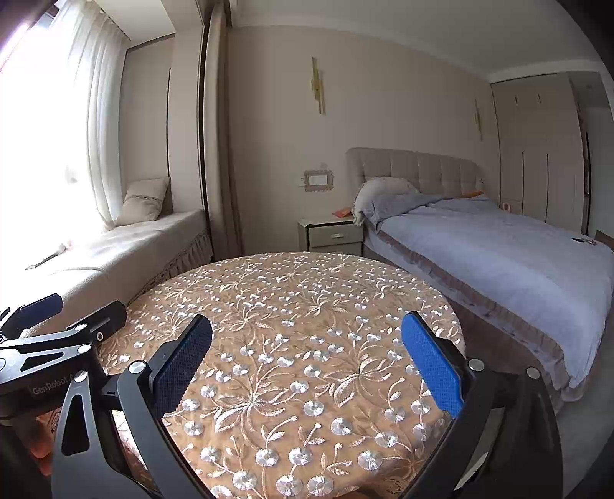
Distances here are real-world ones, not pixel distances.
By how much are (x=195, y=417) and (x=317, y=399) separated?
0.520ft

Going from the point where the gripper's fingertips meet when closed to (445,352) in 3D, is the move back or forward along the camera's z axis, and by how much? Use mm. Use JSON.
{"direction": "back", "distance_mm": 55}

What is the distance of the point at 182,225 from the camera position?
3.574ft

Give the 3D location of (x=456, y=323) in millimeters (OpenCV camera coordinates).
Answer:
(281, 134, 361)

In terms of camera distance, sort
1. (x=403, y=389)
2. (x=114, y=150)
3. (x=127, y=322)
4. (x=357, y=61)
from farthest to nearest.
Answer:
(x=357, y=61) → (x=114, y=150) → (x=127, y=322) → (x=403, y=389)

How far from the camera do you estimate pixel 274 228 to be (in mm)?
2114

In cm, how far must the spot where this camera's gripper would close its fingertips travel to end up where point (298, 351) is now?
25.1

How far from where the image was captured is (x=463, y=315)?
88.6cm

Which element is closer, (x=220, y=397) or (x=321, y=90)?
(x=220, y=397)

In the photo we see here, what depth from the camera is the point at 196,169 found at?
1455 mm

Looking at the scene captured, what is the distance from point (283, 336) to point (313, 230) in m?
1.431

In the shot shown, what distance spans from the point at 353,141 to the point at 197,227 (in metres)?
1.573

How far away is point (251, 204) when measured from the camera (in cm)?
201.0

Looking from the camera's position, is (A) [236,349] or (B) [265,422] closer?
(B) [265,422]

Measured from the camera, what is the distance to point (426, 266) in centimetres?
115.2

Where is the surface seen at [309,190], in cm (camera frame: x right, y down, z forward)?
(2.9, -54.9, 208.3)

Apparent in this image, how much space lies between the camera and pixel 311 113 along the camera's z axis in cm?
187.3

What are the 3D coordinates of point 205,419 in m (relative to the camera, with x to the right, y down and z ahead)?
(-0.124, 0.206, 0.216)

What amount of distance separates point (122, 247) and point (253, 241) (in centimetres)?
150.8

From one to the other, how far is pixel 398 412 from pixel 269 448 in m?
0.151

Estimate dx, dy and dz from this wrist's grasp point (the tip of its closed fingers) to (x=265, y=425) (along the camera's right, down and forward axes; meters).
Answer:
(-0.048, 0.164, 0.087)

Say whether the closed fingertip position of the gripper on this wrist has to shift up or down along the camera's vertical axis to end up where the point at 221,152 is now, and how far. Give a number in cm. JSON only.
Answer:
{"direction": "up", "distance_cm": 74.4}

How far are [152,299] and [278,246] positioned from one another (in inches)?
65.81

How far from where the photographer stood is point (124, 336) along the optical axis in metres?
0.357

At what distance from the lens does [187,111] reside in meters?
1.318

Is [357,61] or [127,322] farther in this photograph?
[357,61]

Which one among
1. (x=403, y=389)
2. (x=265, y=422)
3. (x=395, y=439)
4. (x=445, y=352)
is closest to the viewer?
(x=445, y=352)
